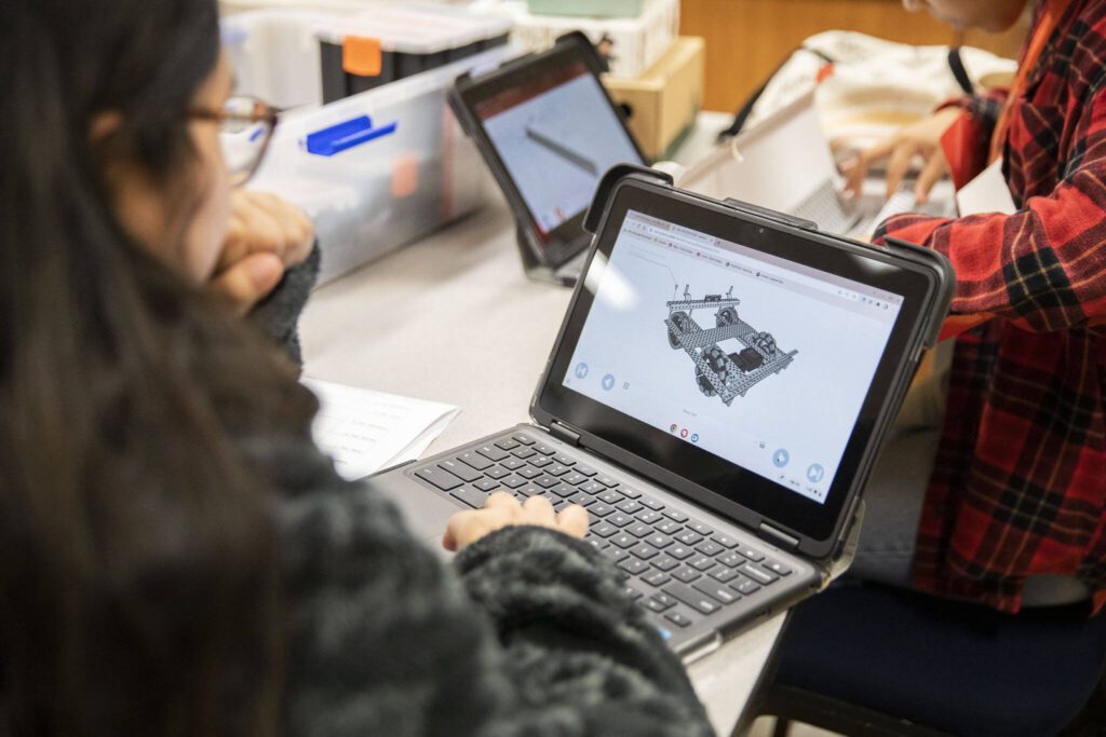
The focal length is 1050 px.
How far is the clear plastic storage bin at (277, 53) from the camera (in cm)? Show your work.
Endpoints: (283, 10), (283, 109)
Physical size ≈ 15.2 cm
Size in pixels = 109 - 10 = 99 px
Distance = focal length · physical size / size in pixels = 1050 · 15.2 / 99 = 161.2 cm
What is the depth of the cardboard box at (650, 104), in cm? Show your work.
Endpoints: (609, 93), (704, 42)
Physical size ≈ 16.9 cm
Size in pixels = √((704 - 609)² + (93 - 42)²) = 108 px
Distance = focal length · physical size / size in pixels = 1050 · 16.9 / 108 = 164.3 cm
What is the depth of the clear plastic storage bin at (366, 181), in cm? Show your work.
Endpoints: (257, 175), (514, 52)
Physical size ≈ 35.2 cm
Size in pixels = √((514 - 257)² + (175 - 52)²) = 285 px
Distance = focal length · physical size / size in pixels = 1050 · 35.2 / 285 = 129.7 cm
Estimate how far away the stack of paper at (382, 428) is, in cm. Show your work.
Endpoints: (305, 382), (458, 411)
Physical size ≈ 13.8 cm
Size in pixels = √((458 - 305)² + (411 - 382)²) = 156 px
Distance = focal length · physical size / size in pixels = 1050 · 13.8 / 156 = 92.9 cm
